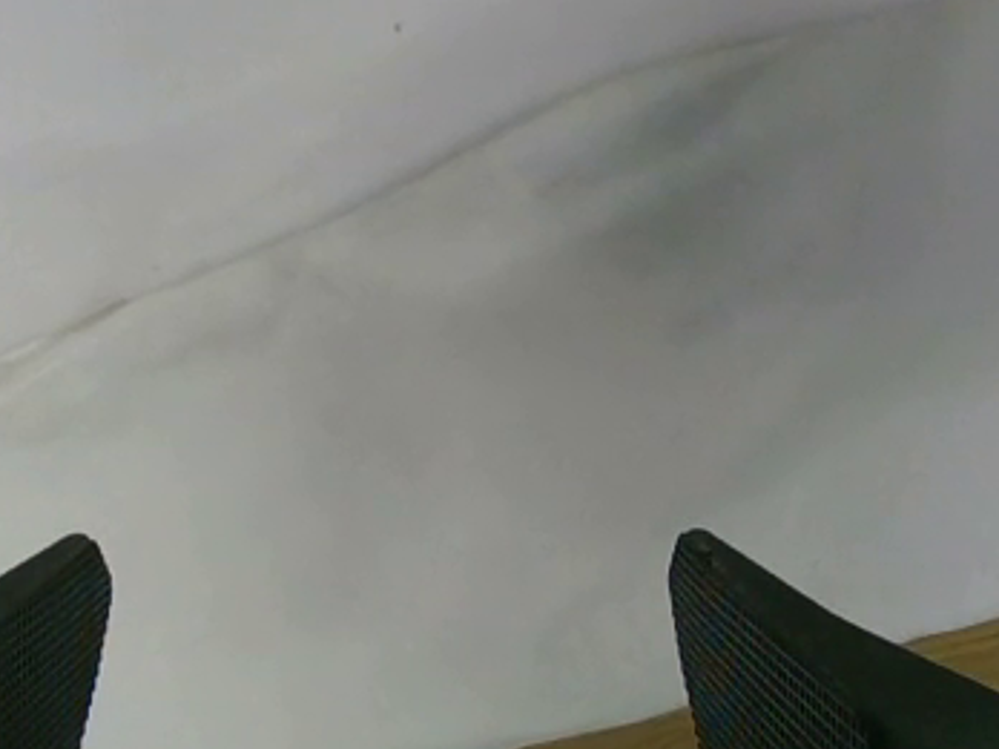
find the forward offset of the white cloth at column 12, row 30 from the fingertips along the tool axis
Roughly is fine. Write numbers in words.
=> Twelve centimetres.
Sideways adjustment for the white cloth? Roughly is fine. Write numbers in words.
=> Left: seven centimetres.
